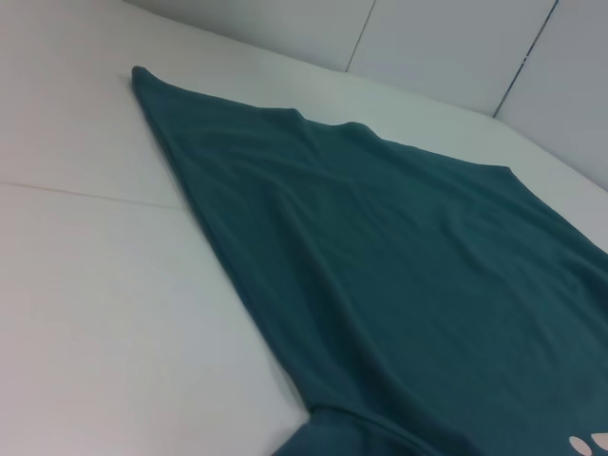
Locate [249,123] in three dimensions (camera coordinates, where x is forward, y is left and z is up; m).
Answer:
(0.591, 0.049, 0.111)

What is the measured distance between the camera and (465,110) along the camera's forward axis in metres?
1.16

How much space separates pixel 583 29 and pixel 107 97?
91.5 centimetres

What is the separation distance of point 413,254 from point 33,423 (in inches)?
12.56

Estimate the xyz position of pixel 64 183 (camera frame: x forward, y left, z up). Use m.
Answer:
(0.363, 0.145, 0.030)

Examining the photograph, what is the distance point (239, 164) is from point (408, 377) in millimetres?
244

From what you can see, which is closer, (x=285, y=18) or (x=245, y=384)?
(x=245, y=384)

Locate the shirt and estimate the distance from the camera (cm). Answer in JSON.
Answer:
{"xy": [399, 267], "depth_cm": 43.4}

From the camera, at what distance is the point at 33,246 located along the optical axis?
300 millimetres

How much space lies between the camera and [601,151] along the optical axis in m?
1.02

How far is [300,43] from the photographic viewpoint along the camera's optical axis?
0.98 metres

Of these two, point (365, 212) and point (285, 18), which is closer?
point (365, 212)

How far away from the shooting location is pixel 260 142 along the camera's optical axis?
21.83 inches

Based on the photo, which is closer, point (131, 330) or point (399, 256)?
point (131, 330)

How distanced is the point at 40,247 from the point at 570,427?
0.31m

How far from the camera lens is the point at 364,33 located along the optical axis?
100.8 cm

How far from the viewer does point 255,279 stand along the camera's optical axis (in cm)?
34.3

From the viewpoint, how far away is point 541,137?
3.690 feet
